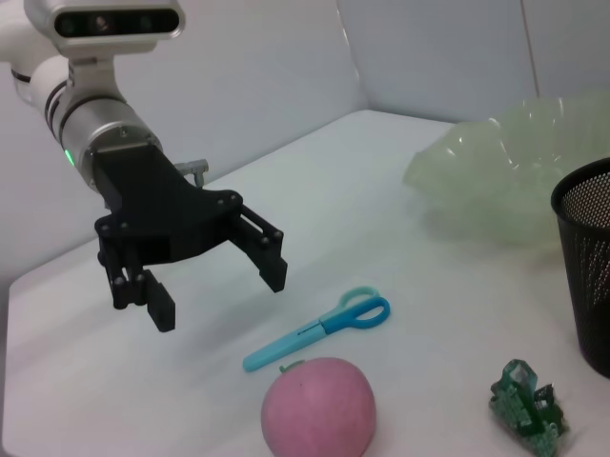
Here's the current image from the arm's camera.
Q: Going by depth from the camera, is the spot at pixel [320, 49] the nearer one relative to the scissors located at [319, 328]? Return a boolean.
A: false
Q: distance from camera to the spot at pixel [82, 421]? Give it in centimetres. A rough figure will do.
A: ~47 centimetres
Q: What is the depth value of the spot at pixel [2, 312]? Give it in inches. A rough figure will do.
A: ~32 inches
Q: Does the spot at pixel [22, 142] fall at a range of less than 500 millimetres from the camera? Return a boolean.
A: false
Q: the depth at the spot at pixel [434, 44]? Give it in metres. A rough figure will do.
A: ~0.73 metres
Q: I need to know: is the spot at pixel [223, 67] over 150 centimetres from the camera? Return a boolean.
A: false
